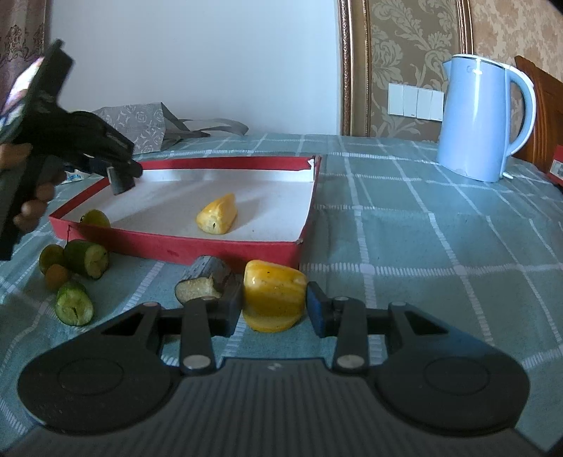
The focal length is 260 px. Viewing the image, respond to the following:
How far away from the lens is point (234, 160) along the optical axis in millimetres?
364

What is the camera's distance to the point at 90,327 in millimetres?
155

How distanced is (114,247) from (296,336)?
0.642 ft

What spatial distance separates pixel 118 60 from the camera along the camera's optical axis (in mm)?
715

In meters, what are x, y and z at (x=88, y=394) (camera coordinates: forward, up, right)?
(0.037, -0.037, -0.040)

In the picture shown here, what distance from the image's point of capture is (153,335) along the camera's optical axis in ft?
0.231

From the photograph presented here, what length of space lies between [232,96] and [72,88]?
76.8cm

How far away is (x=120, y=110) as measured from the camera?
0.514 m

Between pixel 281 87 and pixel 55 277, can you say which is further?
pixel 281 87

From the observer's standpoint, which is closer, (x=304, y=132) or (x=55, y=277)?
(x=55, y=277)

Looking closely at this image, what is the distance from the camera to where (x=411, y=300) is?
171 mm

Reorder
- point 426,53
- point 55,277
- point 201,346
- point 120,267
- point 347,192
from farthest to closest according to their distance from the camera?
point 426,53
point 347,192
point 120,267
point 55,277
point 201,346

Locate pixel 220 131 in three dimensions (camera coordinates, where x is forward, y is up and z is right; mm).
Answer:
(646, 240, -140)

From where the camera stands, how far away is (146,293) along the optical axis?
192 millimetres

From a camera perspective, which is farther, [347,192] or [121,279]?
[347,192]

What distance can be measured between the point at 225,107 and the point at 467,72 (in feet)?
2.273

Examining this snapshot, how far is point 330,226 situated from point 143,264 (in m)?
0.187

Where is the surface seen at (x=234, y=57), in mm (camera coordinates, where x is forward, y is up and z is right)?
(690, 515, -122)

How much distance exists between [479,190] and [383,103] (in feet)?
1.314

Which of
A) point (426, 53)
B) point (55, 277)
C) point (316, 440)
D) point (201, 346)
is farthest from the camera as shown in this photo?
point (426, 53)

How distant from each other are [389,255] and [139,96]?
953 millimetres

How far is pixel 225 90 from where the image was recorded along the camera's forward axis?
0.750 meters

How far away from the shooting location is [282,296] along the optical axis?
0.132 metres
